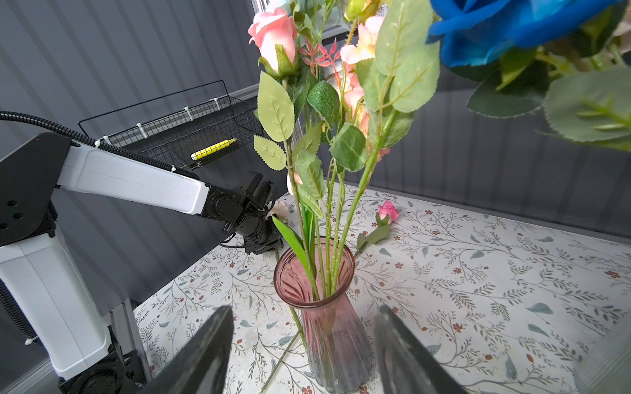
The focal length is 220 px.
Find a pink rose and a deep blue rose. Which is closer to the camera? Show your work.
Pink rose: pixel (272, 30), depth ≈ 22.4 cm
Deep blue rose: pixel (480, 28), depth ≈ 10.1 cm
Compare the depths: 10.1 < 22.4
Closer to the camera: deep blue rose
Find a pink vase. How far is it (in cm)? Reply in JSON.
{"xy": [338, 343], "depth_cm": 28.1}
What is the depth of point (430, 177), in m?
0.641
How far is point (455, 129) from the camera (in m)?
0.539
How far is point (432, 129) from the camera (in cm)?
57.4
